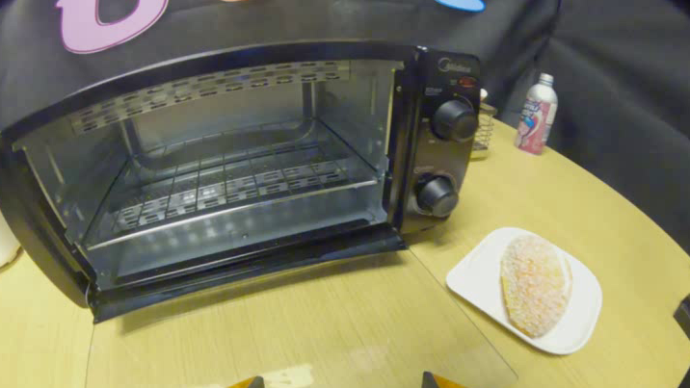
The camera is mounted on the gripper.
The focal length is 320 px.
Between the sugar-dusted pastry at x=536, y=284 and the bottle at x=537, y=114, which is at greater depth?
The bottle
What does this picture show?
A black toaster oven with its door open stands on a light wooden table, with a pastry on a white plate to its right and a pink and white bottle behind.
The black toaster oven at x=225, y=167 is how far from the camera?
341 mm
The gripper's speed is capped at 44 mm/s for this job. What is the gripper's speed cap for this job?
The gripper's speed is capped at 44 mm/s.
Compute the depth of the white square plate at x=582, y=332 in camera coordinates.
182 mm
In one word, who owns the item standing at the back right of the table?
Unknown
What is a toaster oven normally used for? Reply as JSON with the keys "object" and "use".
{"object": "toaster oven", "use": "toasting, baking or reheating food"}
